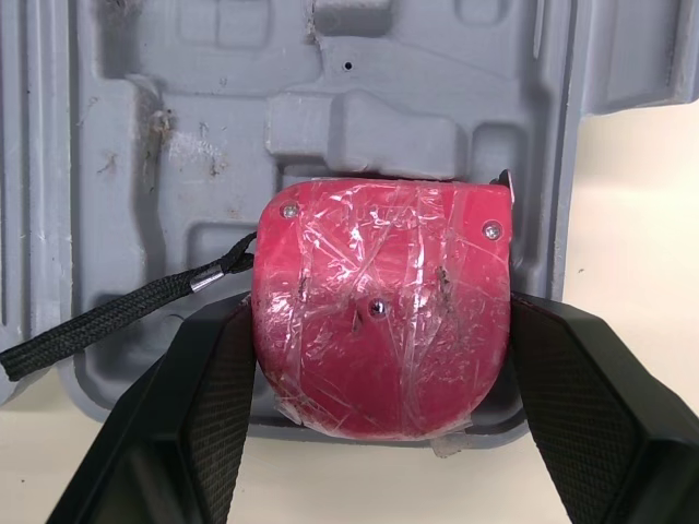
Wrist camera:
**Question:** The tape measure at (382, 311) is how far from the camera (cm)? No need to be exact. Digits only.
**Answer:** 9

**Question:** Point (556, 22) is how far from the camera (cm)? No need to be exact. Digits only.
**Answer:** 10

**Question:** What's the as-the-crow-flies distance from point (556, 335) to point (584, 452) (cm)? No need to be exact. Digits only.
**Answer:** 2

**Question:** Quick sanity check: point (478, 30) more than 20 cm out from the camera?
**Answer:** no

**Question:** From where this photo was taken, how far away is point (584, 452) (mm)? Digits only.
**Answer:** 67

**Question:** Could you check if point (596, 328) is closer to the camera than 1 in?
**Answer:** no

